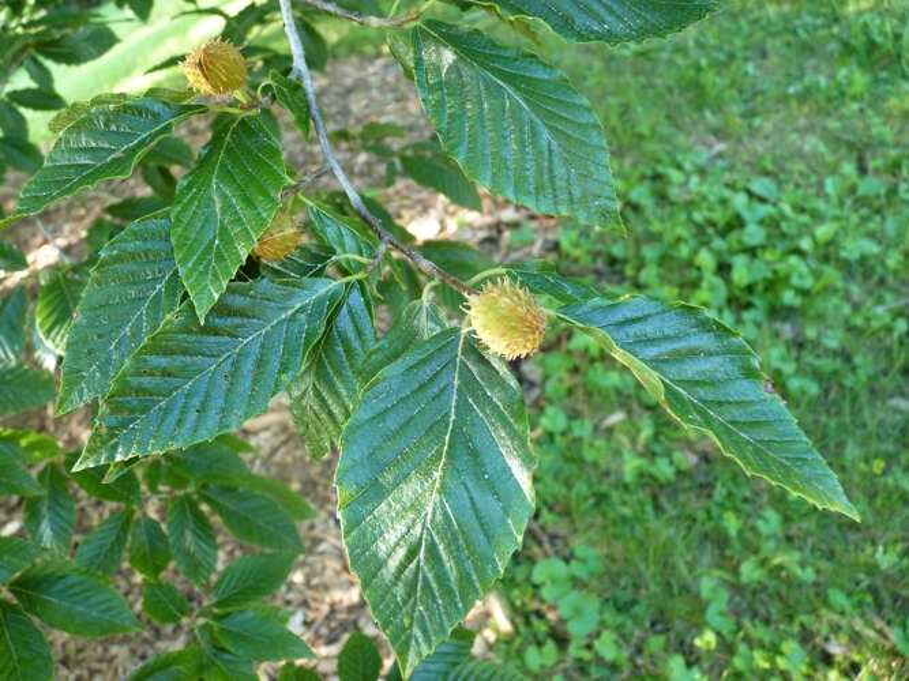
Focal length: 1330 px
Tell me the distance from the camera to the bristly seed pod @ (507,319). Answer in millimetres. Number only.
328
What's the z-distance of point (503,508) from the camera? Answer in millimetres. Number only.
316
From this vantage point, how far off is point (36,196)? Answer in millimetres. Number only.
344
